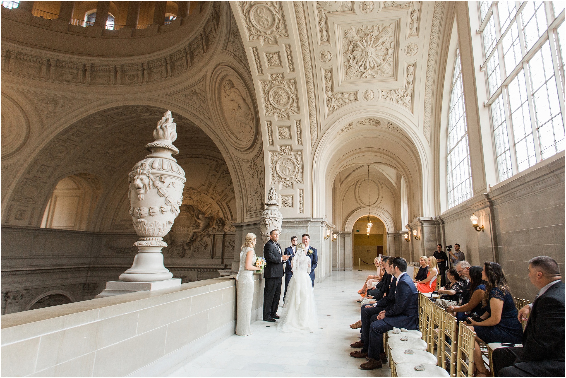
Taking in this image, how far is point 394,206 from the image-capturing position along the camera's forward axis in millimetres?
25516

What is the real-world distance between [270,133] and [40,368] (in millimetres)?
10896

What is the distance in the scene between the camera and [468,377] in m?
2.45

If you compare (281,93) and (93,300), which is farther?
(281,93)

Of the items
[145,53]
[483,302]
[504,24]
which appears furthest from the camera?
[145,53]

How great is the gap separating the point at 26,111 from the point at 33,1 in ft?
17.0

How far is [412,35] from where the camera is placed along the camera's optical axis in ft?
34.3

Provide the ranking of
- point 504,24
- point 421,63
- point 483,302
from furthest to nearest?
point 421,63
point 504,24
point 483,302

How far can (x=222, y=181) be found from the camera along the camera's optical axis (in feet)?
61.3

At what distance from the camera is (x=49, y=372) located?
208 cm

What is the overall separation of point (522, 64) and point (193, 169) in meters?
16.7

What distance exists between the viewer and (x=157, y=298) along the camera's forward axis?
315 cm

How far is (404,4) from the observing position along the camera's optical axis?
32.0ft

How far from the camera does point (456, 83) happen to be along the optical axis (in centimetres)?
1062

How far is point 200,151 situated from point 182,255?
20.8ft

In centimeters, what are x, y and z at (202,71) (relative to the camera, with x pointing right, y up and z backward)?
(-335, 494, -1309)

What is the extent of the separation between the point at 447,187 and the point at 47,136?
1755 cm

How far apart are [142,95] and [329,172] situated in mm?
9897

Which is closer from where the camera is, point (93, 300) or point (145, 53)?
point (93, 300)

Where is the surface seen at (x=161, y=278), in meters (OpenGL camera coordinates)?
(-1.49, -1.10, -3.85)

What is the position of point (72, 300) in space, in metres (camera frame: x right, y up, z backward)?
(-11.57, -6.14, -17.19)

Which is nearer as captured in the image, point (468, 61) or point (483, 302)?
point (483, 302)

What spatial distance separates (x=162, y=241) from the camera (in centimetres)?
405
